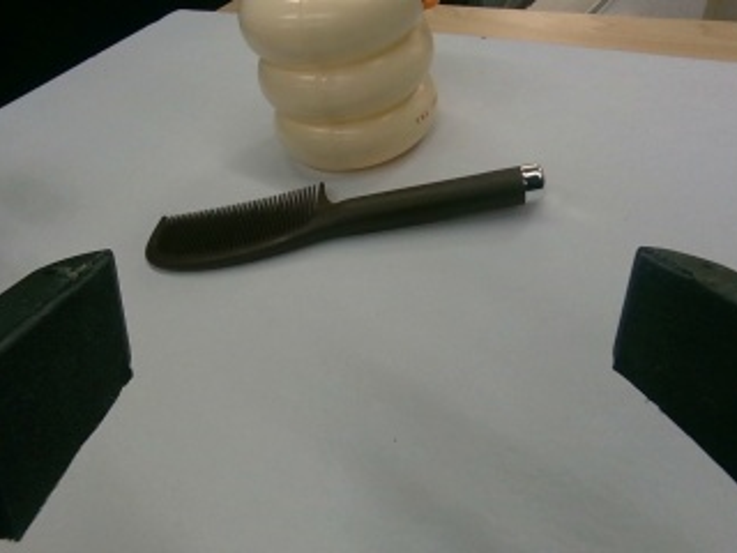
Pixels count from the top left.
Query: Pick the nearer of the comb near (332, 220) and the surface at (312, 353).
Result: The surface at (312, 353).
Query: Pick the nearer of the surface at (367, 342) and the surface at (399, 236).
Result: The surface at (367, 342).
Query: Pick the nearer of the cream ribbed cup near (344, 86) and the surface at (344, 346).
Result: The surface at (344, 346).
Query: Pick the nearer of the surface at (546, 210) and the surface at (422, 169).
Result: The surface at (546, 210).
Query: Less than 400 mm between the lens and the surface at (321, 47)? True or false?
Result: True.
